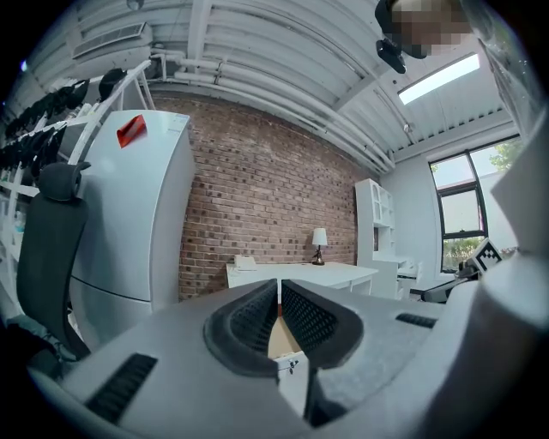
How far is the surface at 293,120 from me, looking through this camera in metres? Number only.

1.51

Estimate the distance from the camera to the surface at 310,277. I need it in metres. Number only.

0.82

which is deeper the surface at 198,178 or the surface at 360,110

surface at 360,110

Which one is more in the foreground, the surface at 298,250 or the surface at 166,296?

surface at 166,296

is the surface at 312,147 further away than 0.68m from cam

Yes

